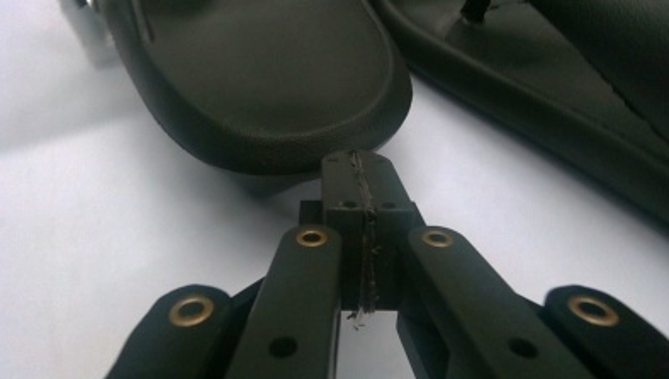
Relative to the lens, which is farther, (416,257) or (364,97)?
(364,97)

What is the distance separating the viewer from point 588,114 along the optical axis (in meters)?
0.14

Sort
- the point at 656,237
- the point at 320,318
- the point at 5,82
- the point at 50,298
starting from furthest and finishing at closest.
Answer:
1. the point at 5,82
2. the point at 656,237
3. the point at 50,298
4. the point at 320,318

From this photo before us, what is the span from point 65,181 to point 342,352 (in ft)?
0.40

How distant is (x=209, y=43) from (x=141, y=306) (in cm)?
9.1

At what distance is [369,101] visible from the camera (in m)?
0.12

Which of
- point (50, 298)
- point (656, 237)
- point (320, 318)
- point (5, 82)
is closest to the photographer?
point (320, 318)

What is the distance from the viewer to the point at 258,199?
14.0 cm

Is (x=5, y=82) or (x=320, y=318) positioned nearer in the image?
(x=320, y=318)

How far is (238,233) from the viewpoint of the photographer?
13.3 centimetres

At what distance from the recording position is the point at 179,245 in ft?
0.42

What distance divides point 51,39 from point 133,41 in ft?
0.39

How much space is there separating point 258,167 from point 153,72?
4.0cm

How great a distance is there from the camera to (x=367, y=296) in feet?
0.27

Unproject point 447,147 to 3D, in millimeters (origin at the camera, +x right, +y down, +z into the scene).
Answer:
(49, -18, 159)

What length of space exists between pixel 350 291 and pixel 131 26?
0.10 m

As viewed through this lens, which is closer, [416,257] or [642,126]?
[416,257]

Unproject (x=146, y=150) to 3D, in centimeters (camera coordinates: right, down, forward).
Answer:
(-7.6, -1.6, 14.8)

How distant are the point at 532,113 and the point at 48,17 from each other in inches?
9.39

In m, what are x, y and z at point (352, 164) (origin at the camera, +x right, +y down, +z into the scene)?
(0.005, -0.007, 0.097)

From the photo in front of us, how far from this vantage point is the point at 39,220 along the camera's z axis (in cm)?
13.0

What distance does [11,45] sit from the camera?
0.577ft

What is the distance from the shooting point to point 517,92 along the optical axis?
146 mm
